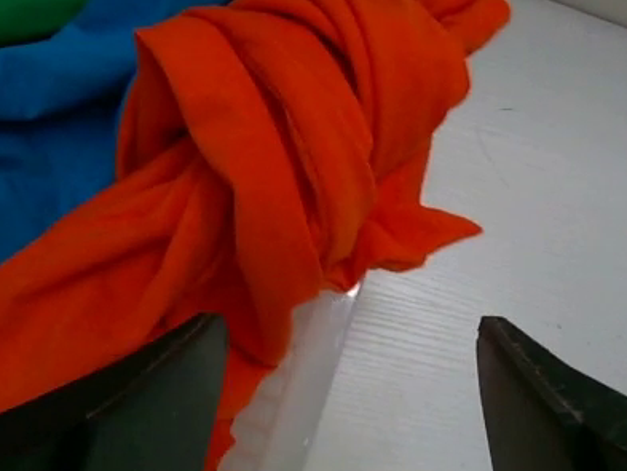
**Distance of the point at (x=244, y=90) relative to the twisted orange t-shirt at (x=287, y=141)?**
About 19 millimetres, straight-line.

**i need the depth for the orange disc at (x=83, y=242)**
I can't spot any orange disc.

